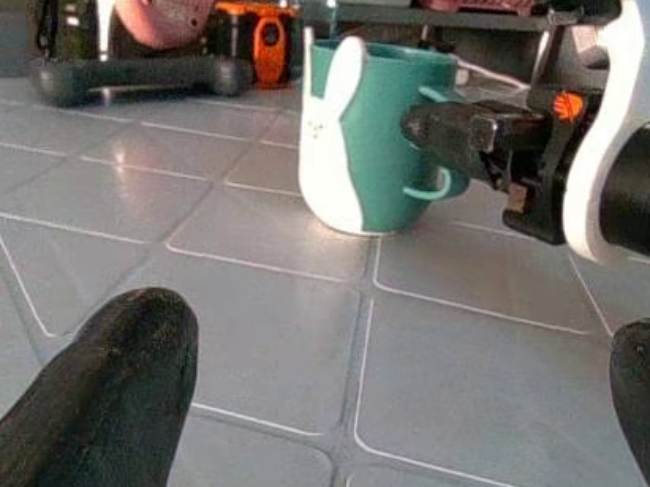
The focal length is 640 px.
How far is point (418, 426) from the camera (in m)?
0.213
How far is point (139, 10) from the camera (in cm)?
62.3
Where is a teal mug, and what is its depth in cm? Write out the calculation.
Position in the image: (366, 181)
Endpoints: (381, 232), (389, 46)
Size in pixels = sqrt((389 - 381)^2 + (232 - 46)^2) = 186 px
Physical size ≈ 10.1 cm
Distance = focal length * physical size / size in pixels = 640 * 10.1 / 186 = 34.8 cm
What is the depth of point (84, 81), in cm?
54.5
